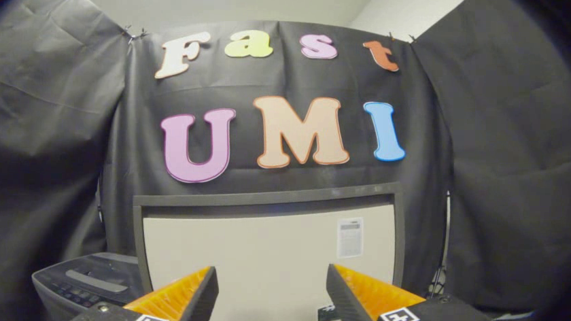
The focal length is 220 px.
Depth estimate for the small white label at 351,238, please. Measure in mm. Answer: Around 245 mm.
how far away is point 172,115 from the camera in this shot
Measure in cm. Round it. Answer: Roughly 77 cm.
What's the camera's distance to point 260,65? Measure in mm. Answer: Approximately 850 mm.
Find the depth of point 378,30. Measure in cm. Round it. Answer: The depth is 139 cm.
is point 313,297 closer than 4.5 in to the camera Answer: No.
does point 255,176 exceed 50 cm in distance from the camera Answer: Yes.
